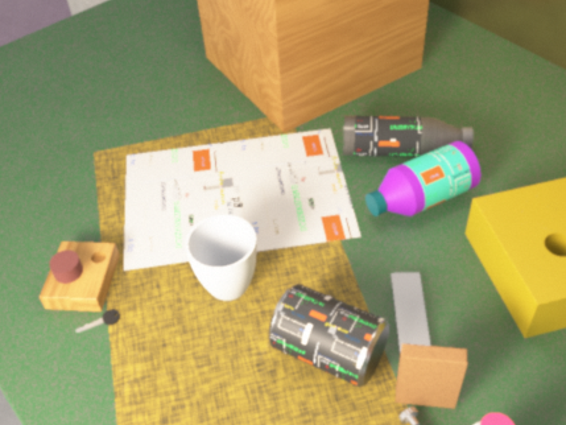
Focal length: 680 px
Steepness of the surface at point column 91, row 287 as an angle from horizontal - 1 deg
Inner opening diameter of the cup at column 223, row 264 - 7.4 cm
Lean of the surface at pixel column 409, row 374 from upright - 0 deg
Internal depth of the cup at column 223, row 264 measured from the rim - 7.7 cm
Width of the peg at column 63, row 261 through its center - 3.4 cm
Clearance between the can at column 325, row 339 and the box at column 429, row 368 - 2.7 cm
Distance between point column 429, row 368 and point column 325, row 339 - 10.6 cm
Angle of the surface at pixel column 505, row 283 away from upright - 0 deg
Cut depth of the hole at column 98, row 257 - 0.8 cm
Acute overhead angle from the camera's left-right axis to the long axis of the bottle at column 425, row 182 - 27 deg
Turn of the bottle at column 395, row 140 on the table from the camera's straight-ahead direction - 81 deg
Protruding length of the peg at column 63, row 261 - 2.0 cm
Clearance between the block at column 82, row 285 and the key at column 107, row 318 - 0.5 cm
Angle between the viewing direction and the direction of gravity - 42 deg
